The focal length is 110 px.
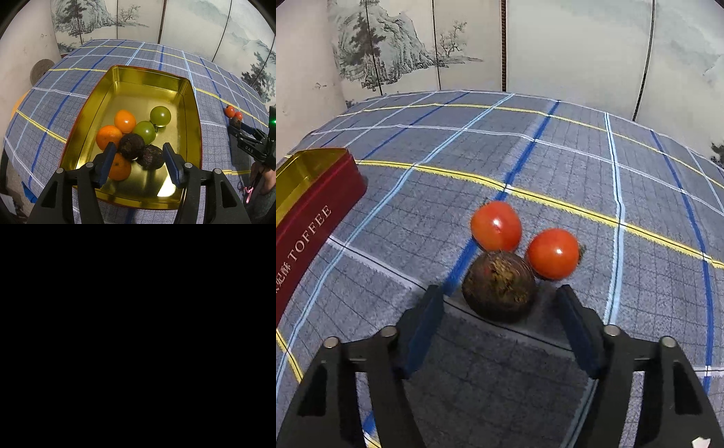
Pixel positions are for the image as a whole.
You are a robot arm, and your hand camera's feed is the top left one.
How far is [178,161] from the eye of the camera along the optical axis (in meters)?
0.08

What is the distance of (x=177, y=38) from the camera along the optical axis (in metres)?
0.62

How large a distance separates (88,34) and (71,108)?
1.22m

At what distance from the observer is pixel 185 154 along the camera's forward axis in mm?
161

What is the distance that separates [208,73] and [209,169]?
0.36 meters

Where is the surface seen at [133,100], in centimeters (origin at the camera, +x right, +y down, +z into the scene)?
(-1.0, -3.4, 21.9)

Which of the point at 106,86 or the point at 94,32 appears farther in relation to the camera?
the point at 94,32

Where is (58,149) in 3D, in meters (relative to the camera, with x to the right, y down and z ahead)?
(-0.147, 0.061, 0.148)

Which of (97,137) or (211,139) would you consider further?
(211,139)

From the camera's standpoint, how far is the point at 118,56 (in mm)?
336

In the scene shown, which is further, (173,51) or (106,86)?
(173,51)

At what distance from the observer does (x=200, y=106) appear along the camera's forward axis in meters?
0.23

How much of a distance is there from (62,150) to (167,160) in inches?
6.90

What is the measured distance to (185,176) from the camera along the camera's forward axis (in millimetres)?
66

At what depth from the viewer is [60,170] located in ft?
0.20

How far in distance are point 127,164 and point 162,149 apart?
2.66 inches

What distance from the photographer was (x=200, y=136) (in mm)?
130
